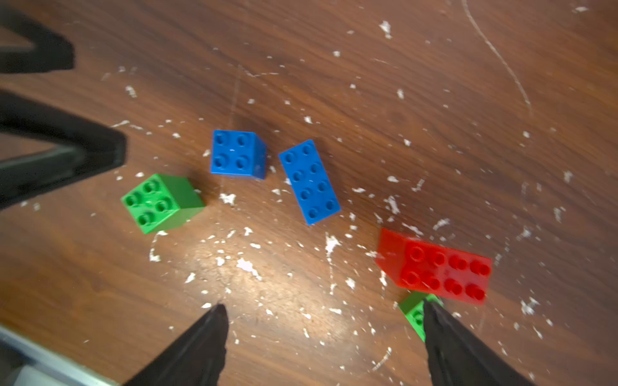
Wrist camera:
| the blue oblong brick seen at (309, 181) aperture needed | 0.032 metres |
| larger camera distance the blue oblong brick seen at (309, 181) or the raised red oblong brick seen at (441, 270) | the blue oblong brick |
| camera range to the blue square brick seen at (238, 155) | 0.168 metres |
